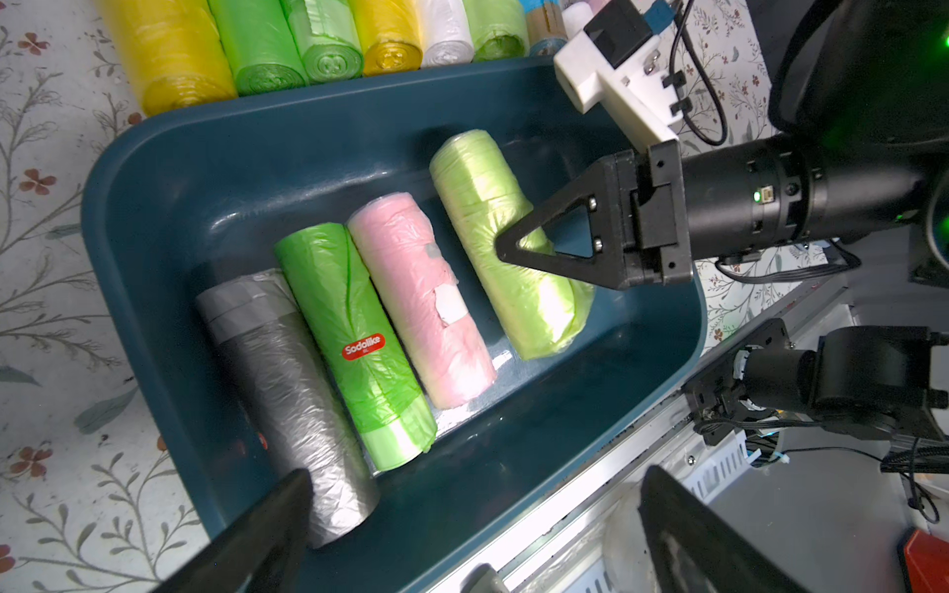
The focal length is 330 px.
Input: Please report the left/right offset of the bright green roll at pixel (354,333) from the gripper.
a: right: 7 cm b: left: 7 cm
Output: b: left: 7 cm
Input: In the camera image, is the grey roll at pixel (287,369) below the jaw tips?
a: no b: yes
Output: a: no
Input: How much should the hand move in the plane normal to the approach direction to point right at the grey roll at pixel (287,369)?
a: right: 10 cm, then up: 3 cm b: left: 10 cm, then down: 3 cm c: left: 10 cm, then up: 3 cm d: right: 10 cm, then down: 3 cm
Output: b: left: 10 cm, then down: 3 cm
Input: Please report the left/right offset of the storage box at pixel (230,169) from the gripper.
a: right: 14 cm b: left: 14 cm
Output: b: left: 14 cm
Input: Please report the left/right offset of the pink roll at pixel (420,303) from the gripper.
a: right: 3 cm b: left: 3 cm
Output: b: left: 3 cm
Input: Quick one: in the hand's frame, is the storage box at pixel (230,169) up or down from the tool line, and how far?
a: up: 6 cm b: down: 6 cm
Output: a: up: 6 cm
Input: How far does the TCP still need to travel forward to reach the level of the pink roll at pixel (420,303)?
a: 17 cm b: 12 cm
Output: b: 12 cm
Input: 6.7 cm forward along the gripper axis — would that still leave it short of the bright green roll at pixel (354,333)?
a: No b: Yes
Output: b: Yes
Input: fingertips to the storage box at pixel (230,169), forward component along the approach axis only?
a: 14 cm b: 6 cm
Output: a: 14 cm
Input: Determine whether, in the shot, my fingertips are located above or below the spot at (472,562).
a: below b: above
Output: b: above
